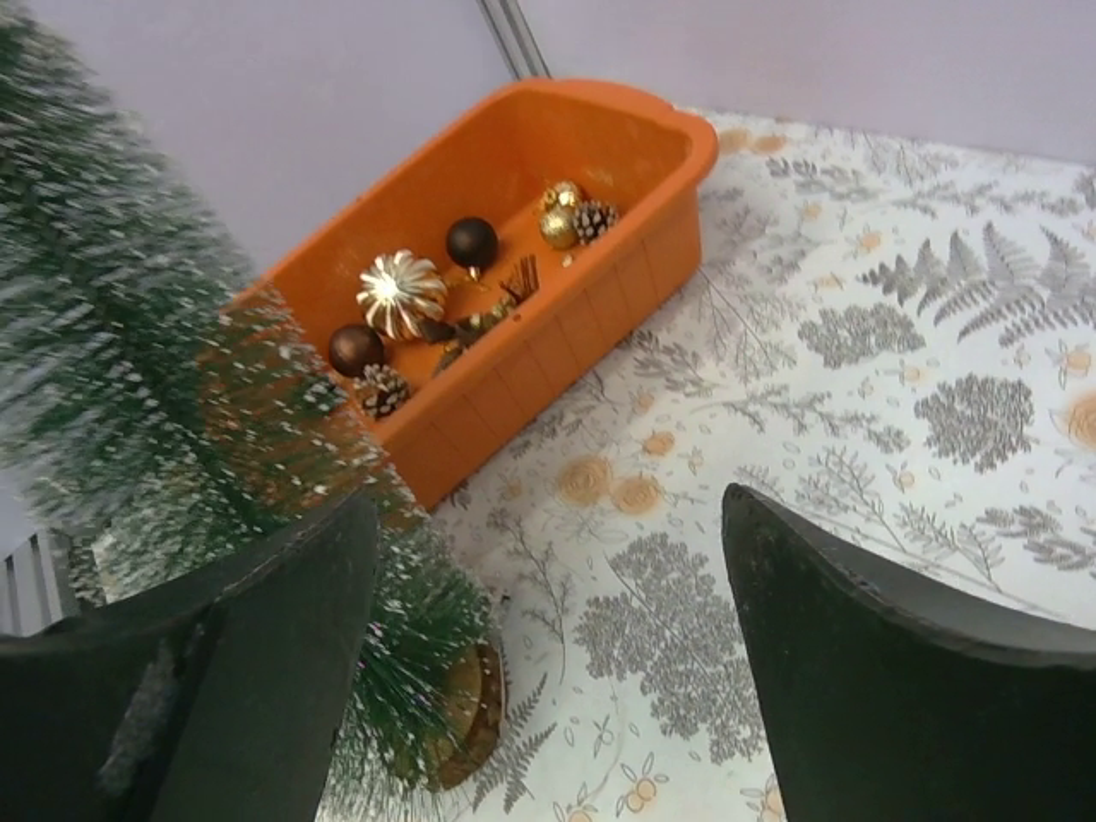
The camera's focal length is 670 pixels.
Along the camera's axes, how far is it from the gold fluted ornament at (405, 291) to the tree at (173, 423) in each of left/right, up/down and forward/back? I need it in centimetres. Count right and down and forward as positive. -> (-0.5, +10.5, -32.6)
is the gold fluted ornament at (405, 291) less than 5 centimetres across
Return a boolean. -> false
Which way does the pine cone at (382, 386) need to move relative to the camera to reach the tree at (173, 423), farther or closer? -> closer
Suppose the tree at (173, 423) doesn't move. Would the dark ball at (355, 346) have to travel farther from the camera or closer to the camera to reach it? -> closer
